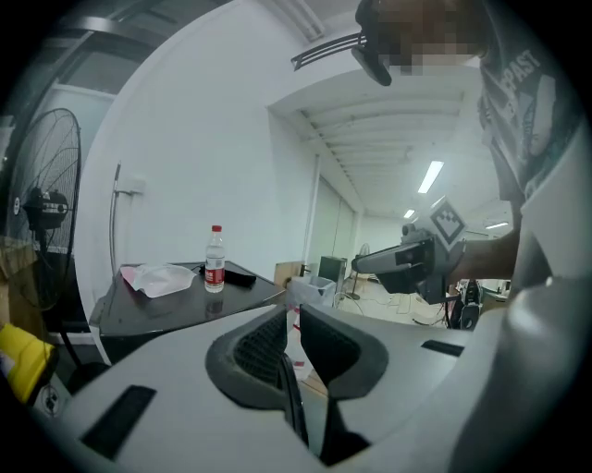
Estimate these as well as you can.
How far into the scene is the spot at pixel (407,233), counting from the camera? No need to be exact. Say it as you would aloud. twenty-one centimetres
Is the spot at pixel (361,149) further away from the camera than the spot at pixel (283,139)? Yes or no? yes
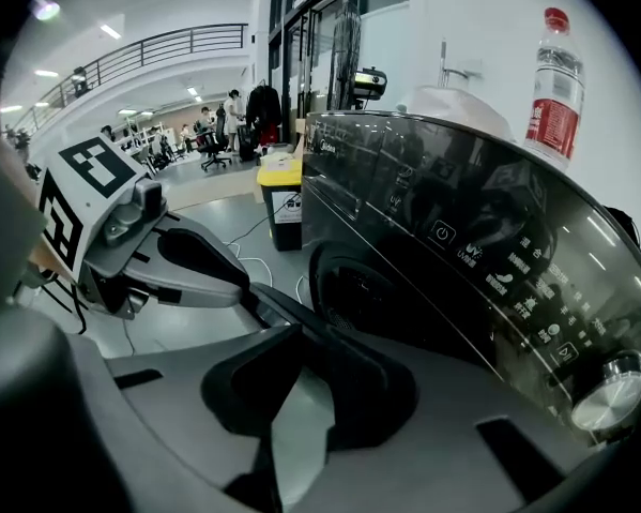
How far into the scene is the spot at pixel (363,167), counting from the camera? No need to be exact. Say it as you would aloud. sixteen centimetres
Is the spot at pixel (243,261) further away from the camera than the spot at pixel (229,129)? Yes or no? no
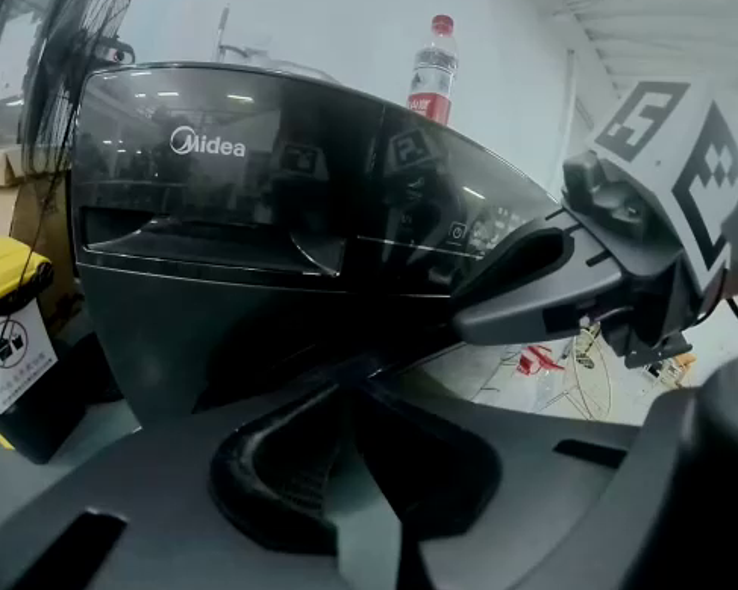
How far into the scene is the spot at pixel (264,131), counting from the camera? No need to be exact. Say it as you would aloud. ten centimetres
